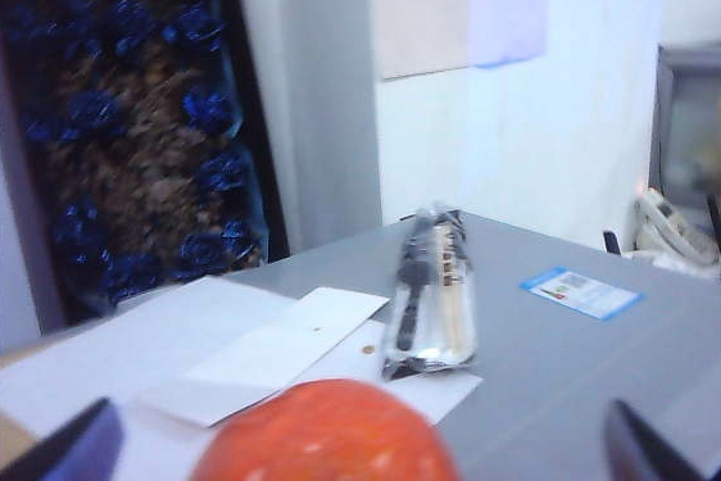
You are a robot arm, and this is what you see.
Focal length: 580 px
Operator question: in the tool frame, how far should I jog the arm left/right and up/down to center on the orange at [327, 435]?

left by 13 mm, down by 46 mm

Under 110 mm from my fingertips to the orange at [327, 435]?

yes

